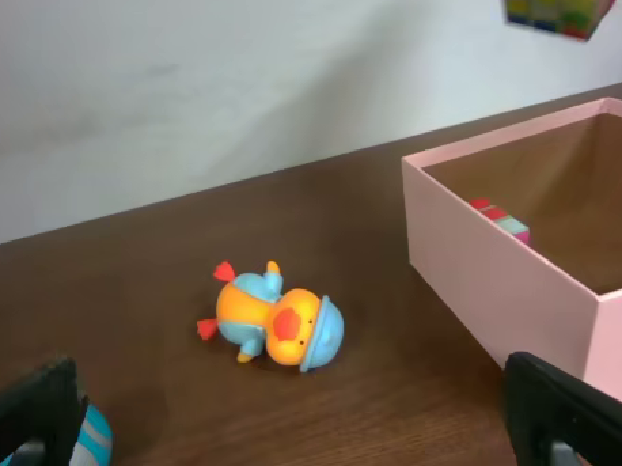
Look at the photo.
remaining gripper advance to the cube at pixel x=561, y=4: 21.7 cm.
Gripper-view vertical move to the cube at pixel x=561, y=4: Up.
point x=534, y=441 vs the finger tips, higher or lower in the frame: Lower.
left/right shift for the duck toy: Left by 0.6 cm.
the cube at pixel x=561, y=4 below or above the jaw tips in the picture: Above.
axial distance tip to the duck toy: 16.1 cm.
